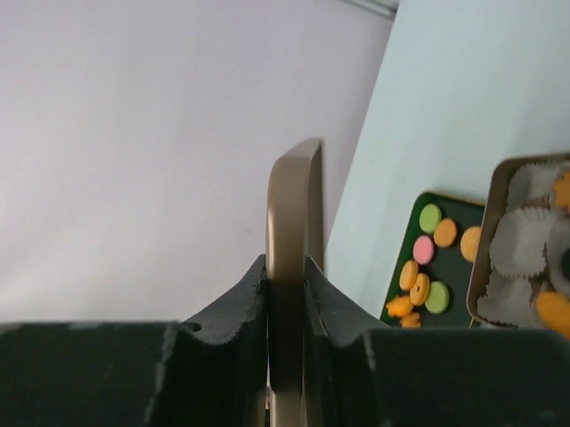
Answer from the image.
| the surface at (21, 139) range from camera (cm) | 75.8 |
| the surface at (435, 51) distance from viewpoint (cm) | 63.5 |
| the surface at (215, 289) depth estimate (cm) | 96.3 |
| viewer distance to the surface at (511, 172) (cm) | 39.4 |
| the surface at (168, 56) distance to camera (cm) | 77.5 |
| viewer distance to the surface at (54, 295) (cm) | 87.5 |
| depth of the surface at (384, 127) (cm) | 76.8 |
